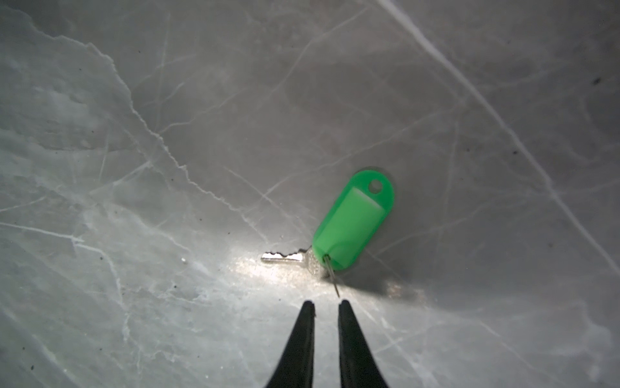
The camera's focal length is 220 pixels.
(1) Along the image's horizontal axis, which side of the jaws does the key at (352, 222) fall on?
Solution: right
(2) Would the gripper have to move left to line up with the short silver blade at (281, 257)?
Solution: yes
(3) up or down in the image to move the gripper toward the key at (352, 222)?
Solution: up
